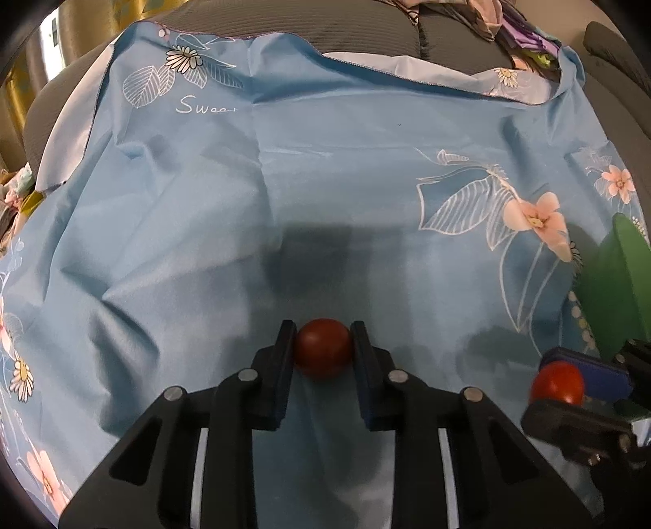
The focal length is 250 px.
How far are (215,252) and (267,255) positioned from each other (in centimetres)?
2.7

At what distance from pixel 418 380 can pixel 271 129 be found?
0.252m

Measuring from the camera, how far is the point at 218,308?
119 millimetres

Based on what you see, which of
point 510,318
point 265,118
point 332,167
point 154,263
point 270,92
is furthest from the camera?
point 270,92

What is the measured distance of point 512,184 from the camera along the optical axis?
195 mm

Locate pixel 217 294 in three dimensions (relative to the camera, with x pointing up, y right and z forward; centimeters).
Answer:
(-1.4, -5.5, 11.7)

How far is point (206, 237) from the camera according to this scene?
12.0 centimetres

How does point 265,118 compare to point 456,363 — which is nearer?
point 456,363

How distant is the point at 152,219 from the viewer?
0.434ft

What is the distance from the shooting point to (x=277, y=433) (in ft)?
0.321

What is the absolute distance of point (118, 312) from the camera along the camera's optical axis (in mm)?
98

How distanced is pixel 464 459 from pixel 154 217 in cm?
19.5

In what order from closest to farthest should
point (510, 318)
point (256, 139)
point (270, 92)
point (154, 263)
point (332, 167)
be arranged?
point (154, 263)
point (510, 318)
point (332, 167)
point (256, 139)
point (270, 92)

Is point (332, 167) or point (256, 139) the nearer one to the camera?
point (332, 167)

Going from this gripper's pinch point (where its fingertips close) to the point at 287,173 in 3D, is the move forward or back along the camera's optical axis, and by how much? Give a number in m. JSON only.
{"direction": "forward", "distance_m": 0.043}

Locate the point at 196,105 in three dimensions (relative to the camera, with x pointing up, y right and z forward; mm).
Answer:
(216, -175, 251)

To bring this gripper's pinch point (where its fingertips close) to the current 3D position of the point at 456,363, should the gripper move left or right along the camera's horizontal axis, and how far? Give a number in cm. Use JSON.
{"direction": "right", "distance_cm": 7.2}

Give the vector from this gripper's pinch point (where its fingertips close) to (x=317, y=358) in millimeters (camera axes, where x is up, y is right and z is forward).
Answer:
(-4, -4, -31)

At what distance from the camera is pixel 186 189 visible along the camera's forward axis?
0.457 ft

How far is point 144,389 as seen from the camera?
0.095 metres

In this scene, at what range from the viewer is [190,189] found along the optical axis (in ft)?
0.456

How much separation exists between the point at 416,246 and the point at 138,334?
16.8 centimetres

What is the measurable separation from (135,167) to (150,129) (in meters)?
0.071

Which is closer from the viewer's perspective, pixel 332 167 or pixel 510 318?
pixel 510 318

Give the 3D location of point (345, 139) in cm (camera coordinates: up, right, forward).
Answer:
(12.0, 1.8, 21.6)

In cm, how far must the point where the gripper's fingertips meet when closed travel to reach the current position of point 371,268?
4.2

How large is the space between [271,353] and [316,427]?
4.7cm
